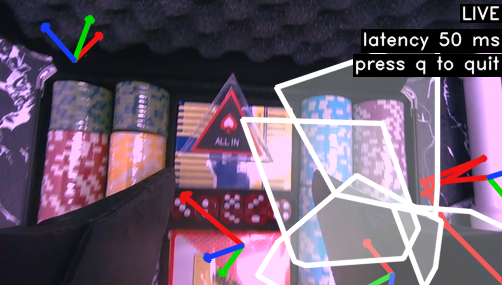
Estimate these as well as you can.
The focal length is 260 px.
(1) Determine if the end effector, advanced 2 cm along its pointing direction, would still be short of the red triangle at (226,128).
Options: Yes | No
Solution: Yes
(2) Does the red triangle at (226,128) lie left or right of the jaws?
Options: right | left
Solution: left
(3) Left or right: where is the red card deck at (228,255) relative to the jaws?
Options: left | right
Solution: left
